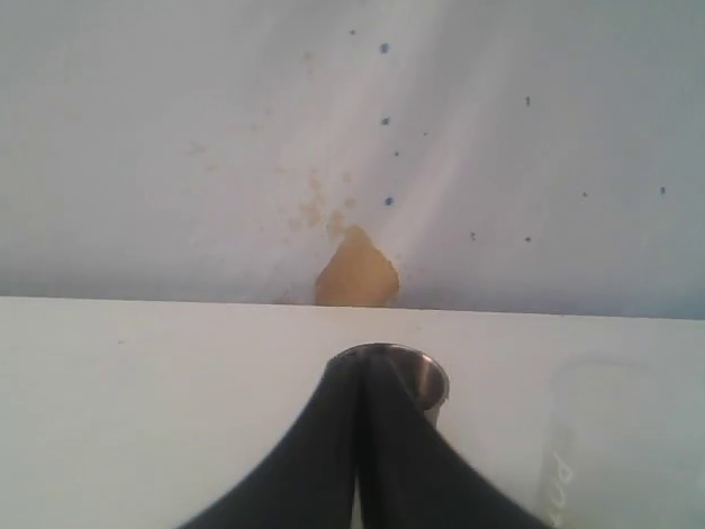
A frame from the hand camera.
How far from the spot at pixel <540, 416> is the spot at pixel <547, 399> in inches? Around 1.3 inches.
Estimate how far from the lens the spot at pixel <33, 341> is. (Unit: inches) That's 25.2 inches.
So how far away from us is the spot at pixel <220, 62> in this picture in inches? Approximately 25.0 inches.
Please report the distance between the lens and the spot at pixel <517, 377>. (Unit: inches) 24.3 inches.
